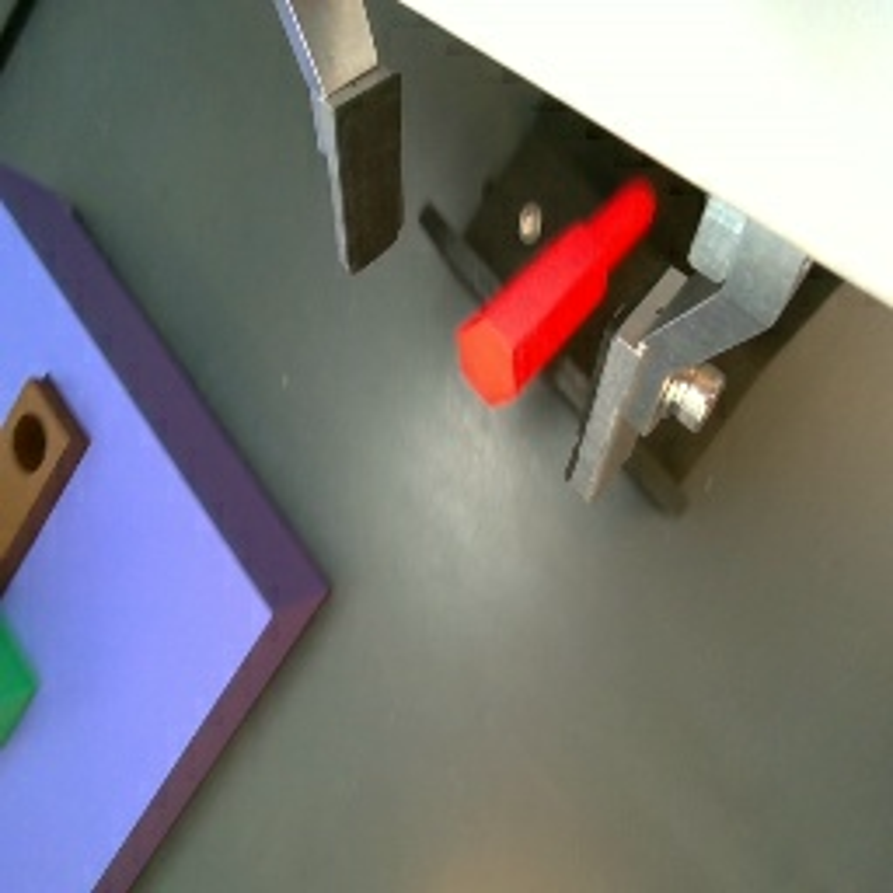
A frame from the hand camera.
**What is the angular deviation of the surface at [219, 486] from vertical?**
1°

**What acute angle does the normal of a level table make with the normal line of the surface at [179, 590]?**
0°

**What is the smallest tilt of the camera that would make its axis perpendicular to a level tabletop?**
14°

